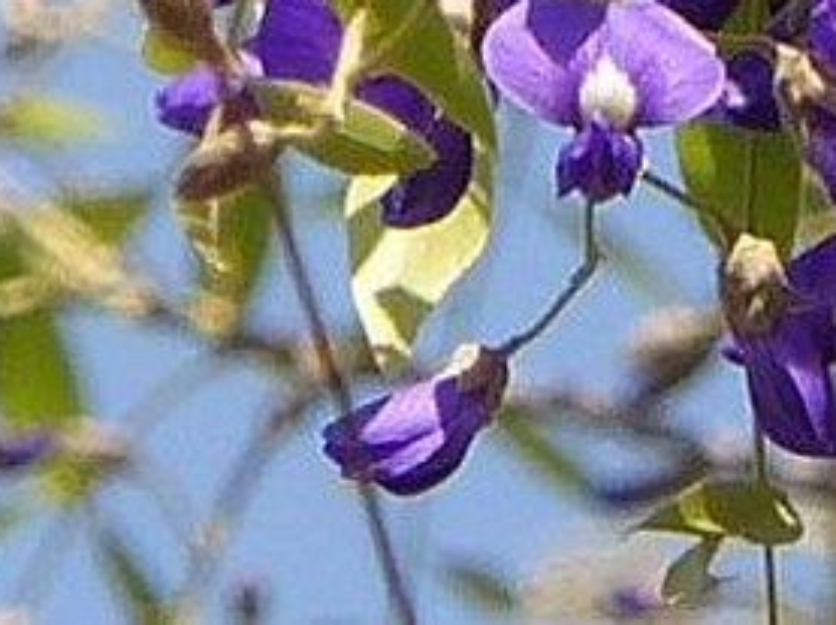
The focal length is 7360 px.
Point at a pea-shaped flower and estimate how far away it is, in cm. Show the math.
Pixel: (602, 80)
Opposite edges: (484, 40), (704, 110)
Span in pixels = sqrt((704 - 484)^2 + (110 - 40)^2) = 231 px
Actual span: about 2.1 cm
Distance from the camera = focal length * actual span / span in pixels = 7360 * 2.1 / 231 = 66.9 cm
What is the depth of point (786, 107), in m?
0.66
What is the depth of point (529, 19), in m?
0.66
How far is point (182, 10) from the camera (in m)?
0.63
